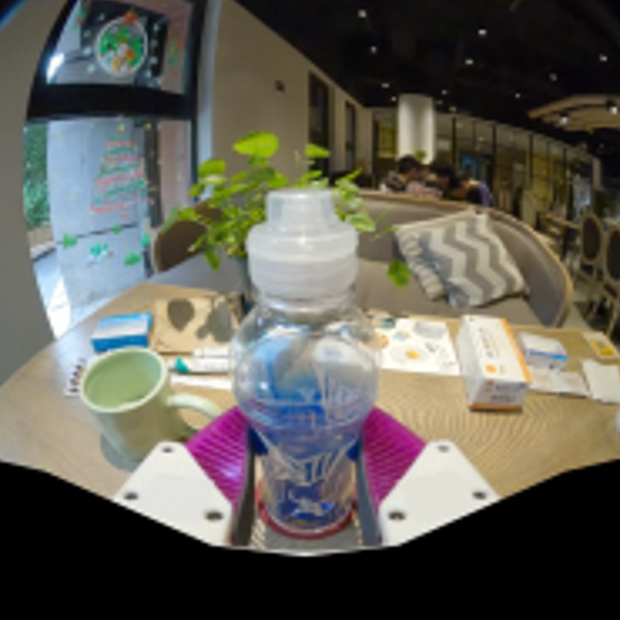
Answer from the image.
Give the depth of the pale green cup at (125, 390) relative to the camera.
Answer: 11.0 inches
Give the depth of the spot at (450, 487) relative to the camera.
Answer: 2.8 inches
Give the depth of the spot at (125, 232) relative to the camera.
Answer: 46.7 inches
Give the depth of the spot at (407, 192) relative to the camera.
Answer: 71.4 inches
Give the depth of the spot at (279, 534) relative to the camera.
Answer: 7.3 inches
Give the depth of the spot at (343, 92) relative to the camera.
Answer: 158.2 inches
